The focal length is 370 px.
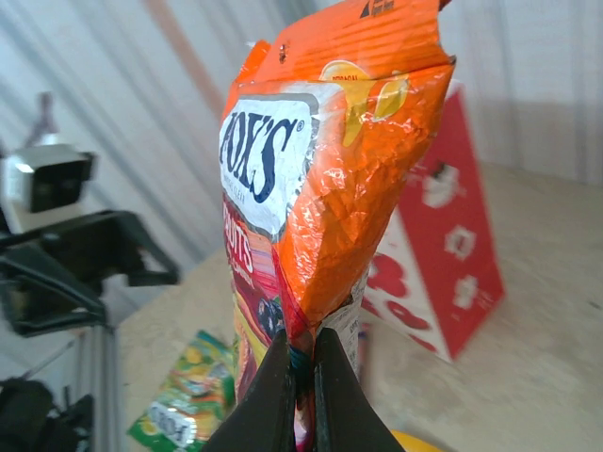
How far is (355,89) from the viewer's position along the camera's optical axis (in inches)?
3.07

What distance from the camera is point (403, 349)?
435 millimetres

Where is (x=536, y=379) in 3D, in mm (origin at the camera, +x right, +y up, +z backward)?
(224, -148, -348)

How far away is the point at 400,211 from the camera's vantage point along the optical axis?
29.9cm

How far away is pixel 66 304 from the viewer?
0.268 metres

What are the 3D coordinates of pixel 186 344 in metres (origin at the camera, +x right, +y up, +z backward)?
(-0.190, -0.202, -0.620)

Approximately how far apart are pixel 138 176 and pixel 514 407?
724mm

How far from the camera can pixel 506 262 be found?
18.12 inches

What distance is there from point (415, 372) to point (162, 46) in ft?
2.286

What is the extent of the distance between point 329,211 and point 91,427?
67.3cm

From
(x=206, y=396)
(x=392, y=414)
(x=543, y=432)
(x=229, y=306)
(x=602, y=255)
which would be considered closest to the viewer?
(x=543, y=432)

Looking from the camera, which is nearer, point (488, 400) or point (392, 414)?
point (488, 400)

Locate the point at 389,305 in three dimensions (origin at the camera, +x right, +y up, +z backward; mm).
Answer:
(96, -87, -396)

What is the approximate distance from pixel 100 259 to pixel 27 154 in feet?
0.328

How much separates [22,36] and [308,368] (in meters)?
0.776

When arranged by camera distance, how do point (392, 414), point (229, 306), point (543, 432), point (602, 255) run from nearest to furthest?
point (543, 432) < point (392, 414) < point (602, 255) < point (229, 306)

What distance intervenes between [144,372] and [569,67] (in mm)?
737

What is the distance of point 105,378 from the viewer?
654mm

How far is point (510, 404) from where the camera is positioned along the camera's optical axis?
34.3 cm

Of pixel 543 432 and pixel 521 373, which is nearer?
pixel 543 432

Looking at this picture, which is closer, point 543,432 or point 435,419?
point 543,432

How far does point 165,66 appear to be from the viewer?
28.04 inches

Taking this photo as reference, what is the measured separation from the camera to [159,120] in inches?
29.10
